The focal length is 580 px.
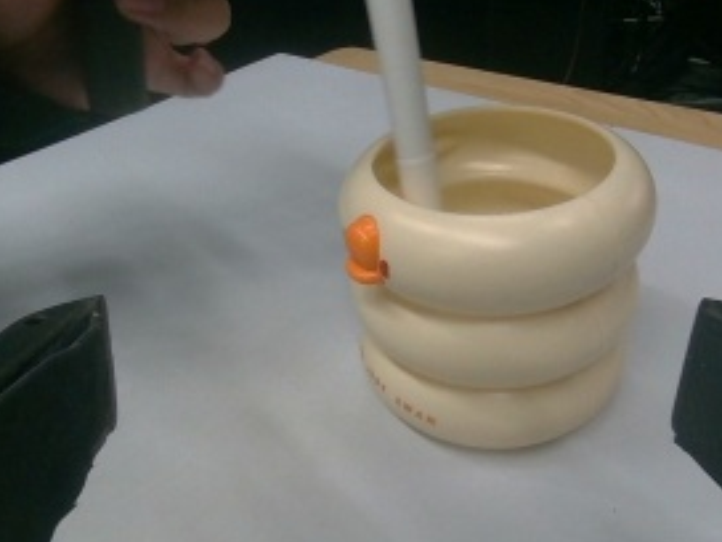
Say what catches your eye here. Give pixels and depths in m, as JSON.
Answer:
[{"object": "cream ringed holder", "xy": [500, 288], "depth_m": 0.167}]

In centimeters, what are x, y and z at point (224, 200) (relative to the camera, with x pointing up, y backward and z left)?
(4.9, -40.4, 9.7)

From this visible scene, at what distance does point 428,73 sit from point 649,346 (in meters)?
0.436

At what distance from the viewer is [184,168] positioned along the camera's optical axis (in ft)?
1.496

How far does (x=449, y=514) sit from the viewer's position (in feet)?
0.655

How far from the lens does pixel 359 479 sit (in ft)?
0.706

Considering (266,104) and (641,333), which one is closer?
(641,333)

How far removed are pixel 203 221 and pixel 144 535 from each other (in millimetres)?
222

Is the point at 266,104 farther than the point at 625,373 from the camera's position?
Yes

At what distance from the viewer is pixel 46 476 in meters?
0.070

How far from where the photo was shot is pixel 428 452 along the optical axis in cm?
22.1

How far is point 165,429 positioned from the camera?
0.805 ft

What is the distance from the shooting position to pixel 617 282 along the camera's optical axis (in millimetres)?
185

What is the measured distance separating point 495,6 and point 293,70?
3.368 ft

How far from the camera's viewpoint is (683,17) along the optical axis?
1.772 metres

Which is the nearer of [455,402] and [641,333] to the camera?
[455,402]

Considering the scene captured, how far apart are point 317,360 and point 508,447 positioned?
0.097 meters

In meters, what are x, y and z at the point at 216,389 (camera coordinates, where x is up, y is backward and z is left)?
(-0.054, -0.261, 0.067)
